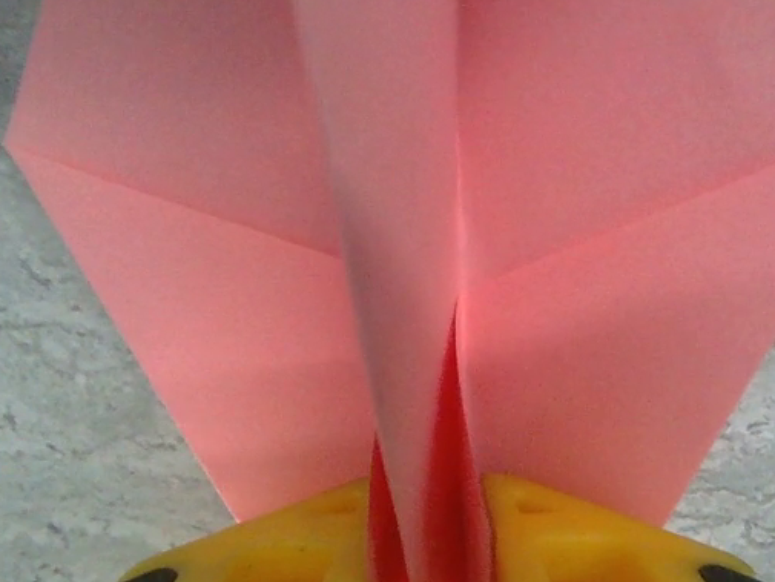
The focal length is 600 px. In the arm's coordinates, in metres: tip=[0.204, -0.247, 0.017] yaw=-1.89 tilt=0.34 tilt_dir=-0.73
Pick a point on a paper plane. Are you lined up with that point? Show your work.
Paper plane: pixel (603, 157)
Spot straight below the gripper: (435, 508)
Gap right in the picture ≈ 0.020 m
Gap up in the picture ≈ 0.053 m
Picture right, in the arm's axes = (cos(yaw), sin(yaw)) = (cos(-1.89), sin(-1.89)) = (-0.314, -0.949)
Picture up, in the arm's axes = (-sin(yaw), cos(yaw)) = (0.949, -0.314)
Move = gap right × picture right + gap up × picture up = 0.020 × (-0.314, -0.949) + 0.053 × (0.949, -0.314) = (0.044, -0.036) m
Target = tip + move = (0.204, -0.247) + (0.044, -0.036) = (0.248, -0.283) m
Length of the move = √(0.044² + (-0.036)²) = 0.057 m
Lined up (within 0.02 m)? 0.057 ≥ 0.02, so no
